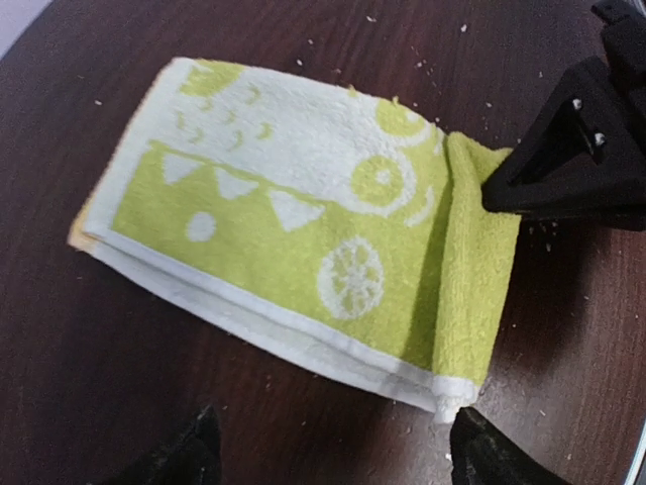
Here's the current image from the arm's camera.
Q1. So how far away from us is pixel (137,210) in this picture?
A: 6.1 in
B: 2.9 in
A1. A

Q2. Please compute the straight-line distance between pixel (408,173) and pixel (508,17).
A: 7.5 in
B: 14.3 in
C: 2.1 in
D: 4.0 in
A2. A

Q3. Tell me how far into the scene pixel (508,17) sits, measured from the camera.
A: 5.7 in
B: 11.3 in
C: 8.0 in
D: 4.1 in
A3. C

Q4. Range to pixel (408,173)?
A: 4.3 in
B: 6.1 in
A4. B

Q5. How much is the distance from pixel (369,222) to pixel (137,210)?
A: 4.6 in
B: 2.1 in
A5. A

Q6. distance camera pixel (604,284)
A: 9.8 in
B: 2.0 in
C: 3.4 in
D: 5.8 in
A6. D

